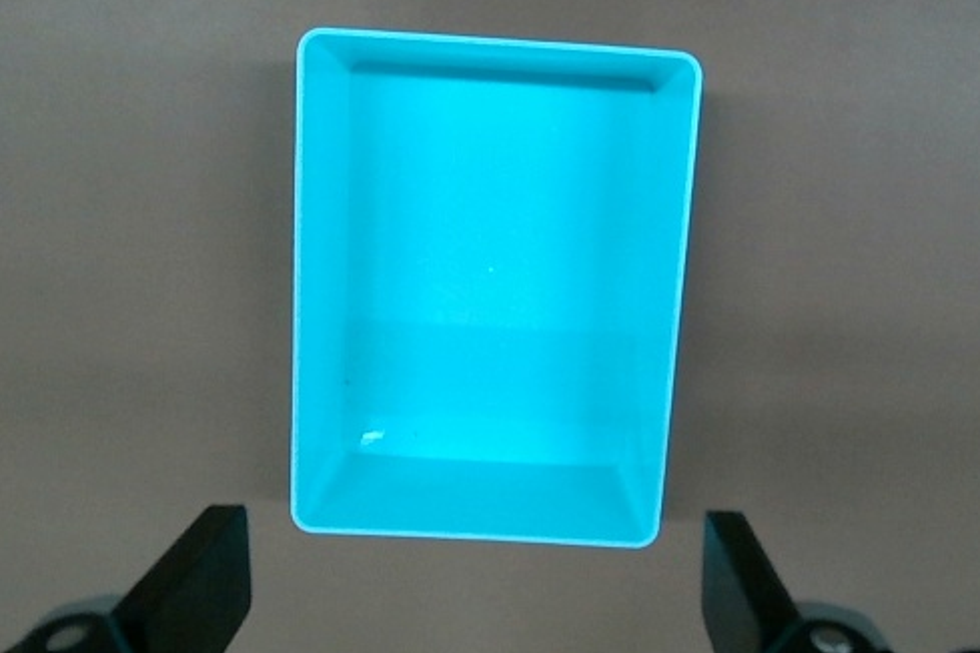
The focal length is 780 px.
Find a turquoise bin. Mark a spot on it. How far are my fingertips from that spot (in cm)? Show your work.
Where the fingertips would meet: at (483, 527), depth ≈ 16.4 cm
Turquoise bin: at (492, 187), depth ≈ 55.1 cm
Forward = object depth - fingertip depth = 55.1 - 16.4 = 38.7 cm
Right of the fingertips ≈ -1.9 cm
Down from the fingertips ≈ -10.1 cm
Distance = √(forward² + right² + down²) = √(38.7² + (-1.9)² + (-10.1)²) = 40.0 cm
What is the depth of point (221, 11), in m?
0.534
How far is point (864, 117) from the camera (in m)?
0.550
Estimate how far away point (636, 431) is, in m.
0.550
